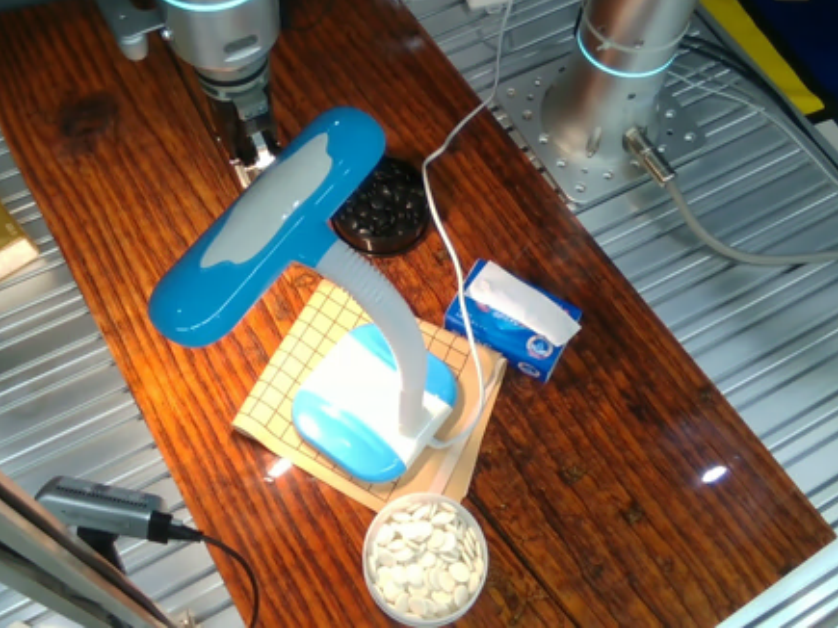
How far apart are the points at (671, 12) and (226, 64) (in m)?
0.524
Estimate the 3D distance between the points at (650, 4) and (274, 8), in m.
0.457
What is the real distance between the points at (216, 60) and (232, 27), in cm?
3.9
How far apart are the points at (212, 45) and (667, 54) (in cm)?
58.3
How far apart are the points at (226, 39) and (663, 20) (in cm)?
52.8
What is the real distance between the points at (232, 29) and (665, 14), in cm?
52.2
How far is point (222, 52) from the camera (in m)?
0.720
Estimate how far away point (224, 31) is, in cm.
70.0
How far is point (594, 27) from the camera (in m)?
1.051
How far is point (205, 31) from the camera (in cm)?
69.8
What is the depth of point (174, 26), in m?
0.704
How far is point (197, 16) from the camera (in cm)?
69.3
